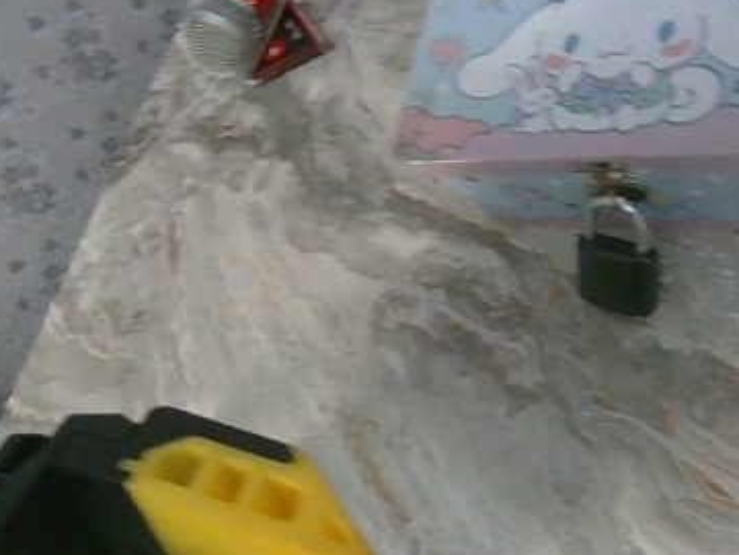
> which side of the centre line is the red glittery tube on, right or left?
Left
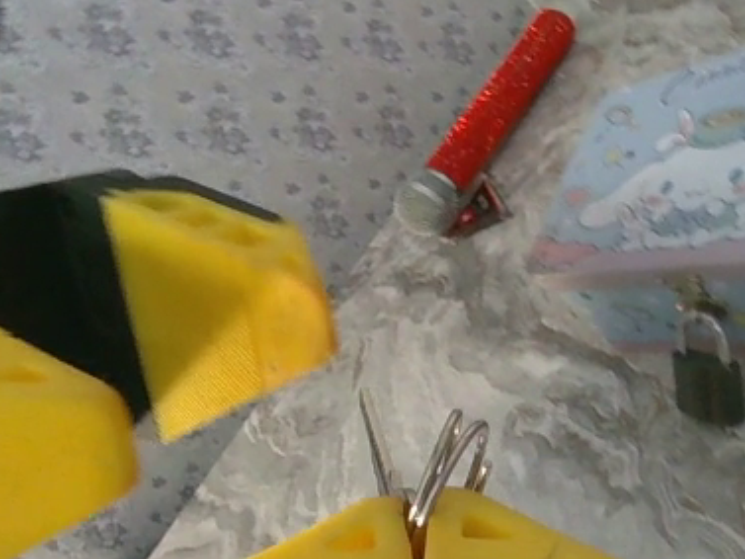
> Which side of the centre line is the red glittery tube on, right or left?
Right
